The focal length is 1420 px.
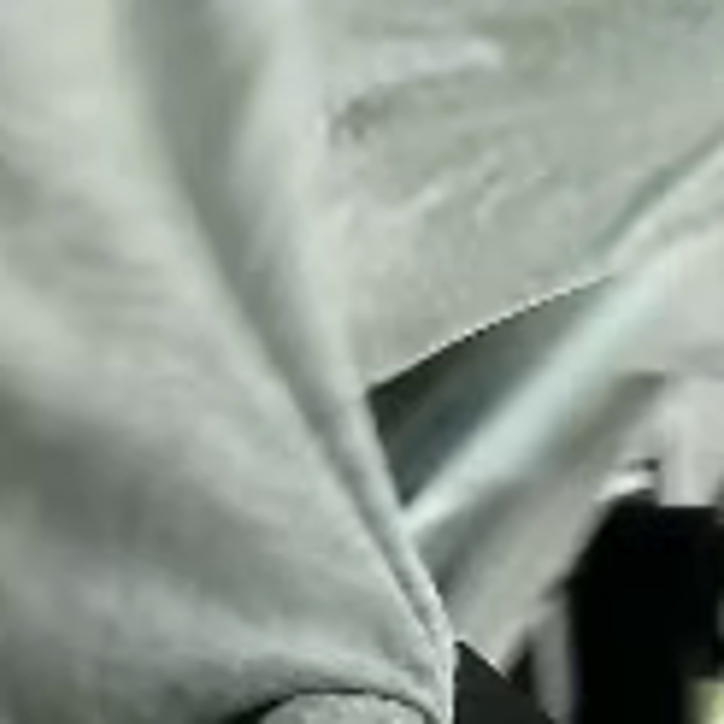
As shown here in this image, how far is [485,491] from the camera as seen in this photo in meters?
0.663

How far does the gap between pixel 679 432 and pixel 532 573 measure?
0.257 m

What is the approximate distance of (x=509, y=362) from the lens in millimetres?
687

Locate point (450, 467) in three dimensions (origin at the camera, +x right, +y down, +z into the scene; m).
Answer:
(0.039, 0.047, 0.624)

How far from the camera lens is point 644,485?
845 millimetres

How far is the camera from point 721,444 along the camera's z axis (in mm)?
1106

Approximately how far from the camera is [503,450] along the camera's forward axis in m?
0.674

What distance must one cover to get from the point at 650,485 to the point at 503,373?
24.2 cm

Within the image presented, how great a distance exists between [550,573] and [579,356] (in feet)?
0.391

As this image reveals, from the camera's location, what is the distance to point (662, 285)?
2.861 ft

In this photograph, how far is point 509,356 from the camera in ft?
2.252

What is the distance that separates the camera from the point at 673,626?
0.711 metres

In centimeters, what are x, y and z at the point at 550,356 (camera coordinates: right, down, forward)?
(9.6, -0.3, 71.7)

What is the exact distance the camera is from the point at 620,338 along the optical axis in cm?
80.9

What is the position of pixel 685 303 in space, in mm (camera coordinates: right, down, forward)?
(216, -40, 943)
